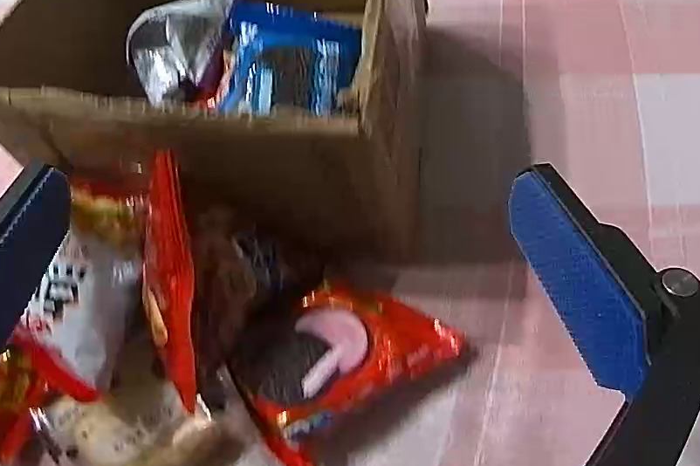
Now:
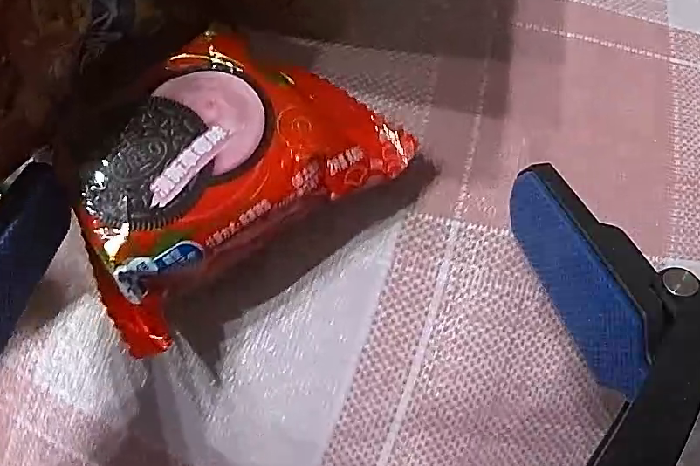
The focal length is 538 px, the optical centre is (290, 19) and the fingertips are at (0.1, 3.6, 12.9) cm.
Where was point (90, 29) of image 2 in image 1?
[256, 293]
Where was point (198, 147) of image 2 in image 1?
[327, 359]
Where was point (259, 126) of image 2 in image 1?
[363, 343]
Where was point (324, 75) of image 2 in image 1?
[402, 297]
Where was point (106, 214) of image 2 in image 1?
[277, 402]
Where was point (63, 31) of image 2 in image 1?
[241, 298]
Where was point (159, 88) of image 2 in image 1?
[298, 323]
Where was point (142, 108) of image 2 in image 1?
[291, 337]
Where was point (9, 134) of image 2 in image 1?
[218, 356]
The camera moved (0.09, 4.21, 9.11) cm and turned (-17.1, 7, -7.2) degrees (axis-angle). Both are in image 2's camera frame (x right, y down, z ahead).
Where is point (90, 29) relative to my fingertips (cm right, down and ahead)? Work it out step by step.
Match in image 1: (256, 293)
Lens distortion: significant, but it mostly cancels in the depth
Corrected for the turn = (256, 293) rotated by (17.1, -7, 7.2) degrees = (173, 106)
Parallax in x = 173 − 90 = 83 px
Pixels from centre = 173 − 290 = -117 px
Depth = (focal length × move right − pixels from centre × move ahead) / parallax = (538 × 0.09 − (-117) × 9.11) / 83 = (48.42 − (-1065.87)) / 83 = 1114.29 / 83 = 13.4 cm
Right of the camera ≈ -5.3 cm
Down from the camera ≈ 0.3 cm
Offset = (right, down, depth) − fingertips = (-5.3, 0.3, 13.4) − (0.1, 3.6, 12.9) = (-5.4, -3.3, 0.5) cm
Is that point where the fingertips would close? no
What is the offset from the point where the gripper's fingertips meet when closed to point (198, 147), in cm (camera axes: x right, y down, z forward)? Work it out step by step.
Match in image 1: (327, 359)
Lens distortion: too large to triangulate
Depth ≈ 12.4 cm
Right of the camera = (x − centre x) × depth / focal length = (198 − 290) × 12.4 / 538 = -2.1 cm
Down from the camera = (y − centre y) × depth / focal length = (147 − 19) × 12.4 / 538 = 3.0 cm
Offset = (right, down, depth) − fingertips = (-2.1, 3.0, 12.4) − (0.1, 3.6, 12.9) = (-2.2, -0.6, -0.5) cm
Is that point where the fingertips would close? maybe
